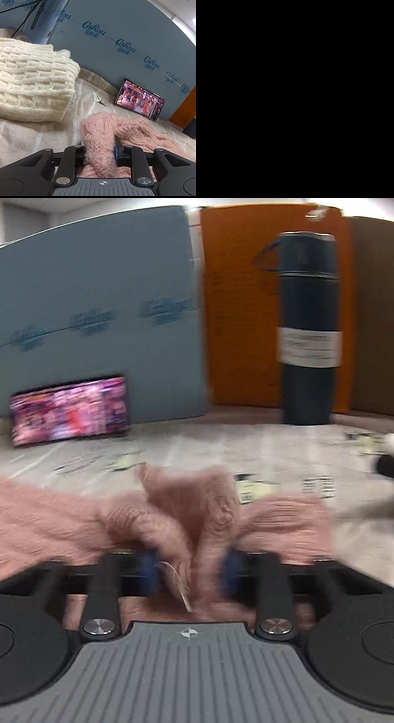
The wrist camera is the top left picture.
Length of the straight line joining the spot at pixel 156,114 and the blue-grey printed board at 122,40? Round it. Write numbers in words. twenty-four centimetres
Which is more close to camera, the lit phone at 140,99 or the blue-grey printed board at 122,40? the blue-grey printed board
Distance of the spot at pixel 106,24 from the lens? Round it. Write numbers in words. twenty-nine centimetres
Find the depth of the spot at pixel 156,114. Round it. Write numbers in words. forty centimetres
